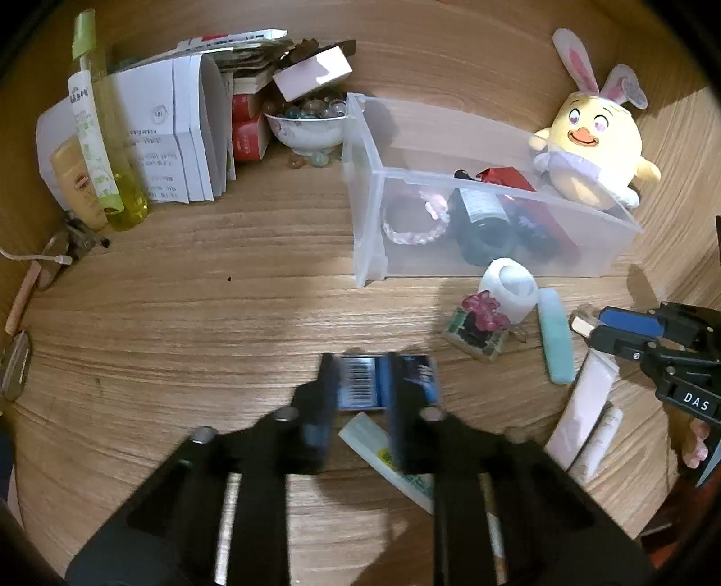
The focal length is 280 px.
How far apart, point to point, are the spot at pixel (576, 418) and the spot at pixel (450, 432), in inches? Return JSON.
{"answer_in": 4}
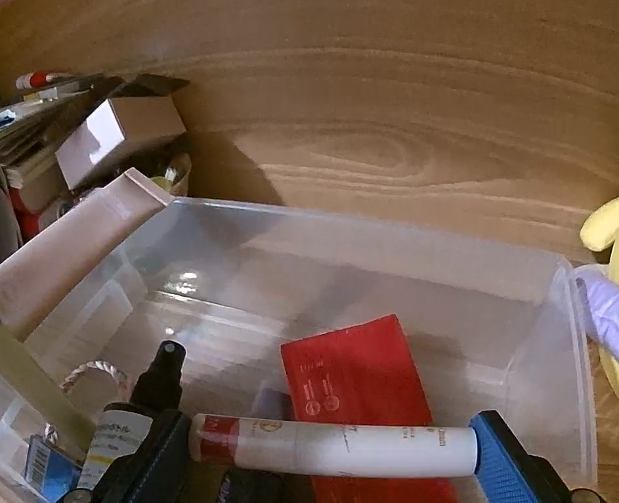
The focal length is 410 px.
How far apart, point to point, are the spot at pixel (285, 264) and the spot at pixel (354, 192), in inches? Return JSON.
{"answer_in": 4}
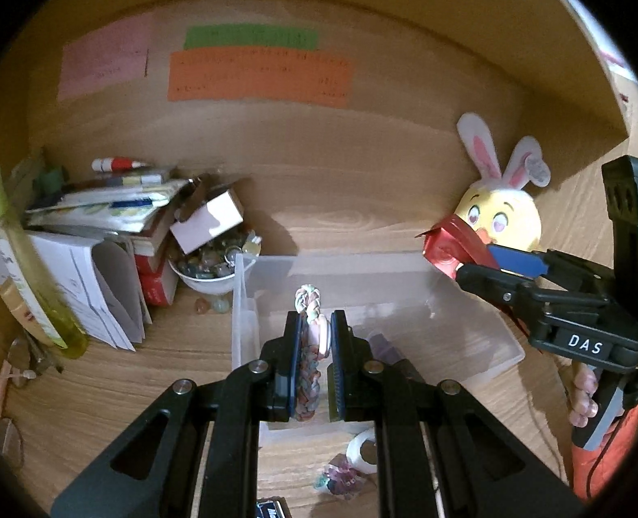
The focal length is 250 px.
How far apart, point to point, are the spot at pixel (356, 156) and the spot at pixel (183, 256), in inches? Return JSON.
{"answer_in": 9}
